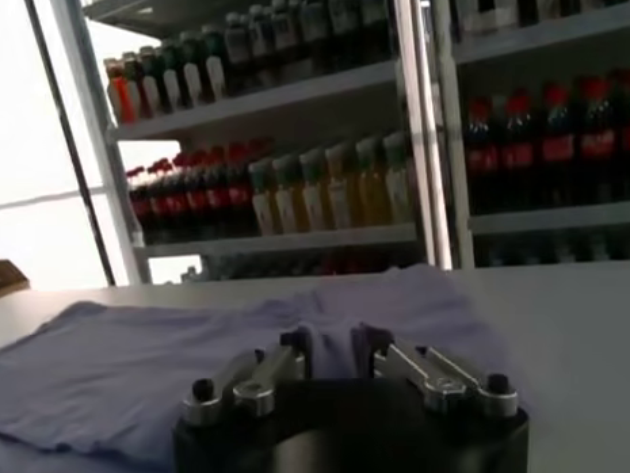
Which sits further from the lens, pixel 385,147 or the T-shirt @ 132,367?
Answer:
Pixel 385,147
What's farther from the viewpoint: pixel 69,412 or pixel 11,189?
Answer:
Pixel 11,189
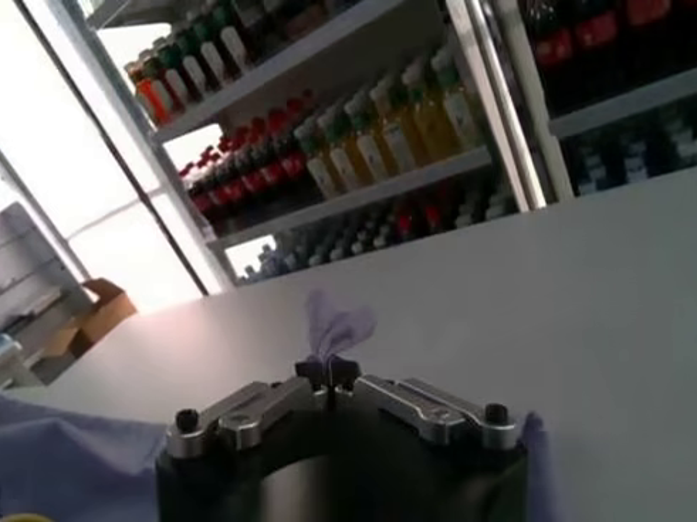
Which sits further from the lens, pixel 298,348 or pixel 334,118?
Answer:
Pixel 334,118
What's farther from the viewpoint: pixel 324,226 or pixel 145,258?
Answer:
Pixel 145,258
